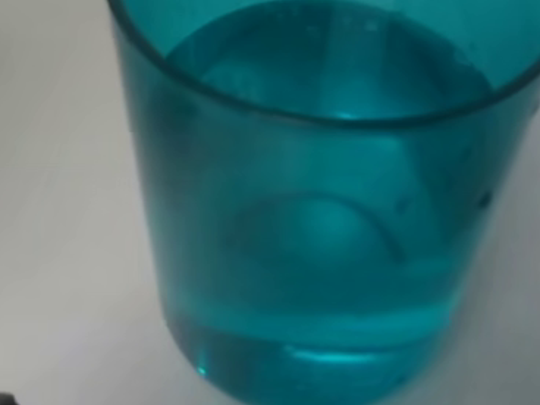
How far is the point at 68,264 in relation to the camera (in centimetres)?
20.6

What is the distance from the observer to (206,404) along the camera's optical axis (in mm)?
185

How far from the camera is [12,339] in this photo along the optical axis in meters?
0.19

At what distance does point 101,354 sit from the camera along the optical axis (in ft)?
0.63

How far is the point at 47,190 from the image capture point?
0.22 meters

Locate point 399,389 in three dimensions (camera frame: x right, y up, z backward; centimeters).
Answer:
(2.7, -3.9, -18.9)

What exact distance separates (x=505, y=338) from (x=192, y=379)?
0.228 ft

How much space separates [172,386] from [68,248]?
0.04 meters

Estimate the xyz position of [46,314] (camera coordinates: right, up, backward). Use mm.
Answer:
(-49, -25, -198)

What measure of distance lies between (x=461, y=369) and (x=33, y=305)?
0.10 m

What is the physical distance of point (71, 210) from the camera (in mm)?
217

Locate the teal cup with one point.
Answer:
[339, 128]

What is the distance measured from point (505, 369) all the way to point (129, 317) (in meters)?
0.08

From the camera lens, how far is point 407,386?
0.19 metres

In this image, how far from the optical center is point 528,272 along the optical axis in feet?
0.69
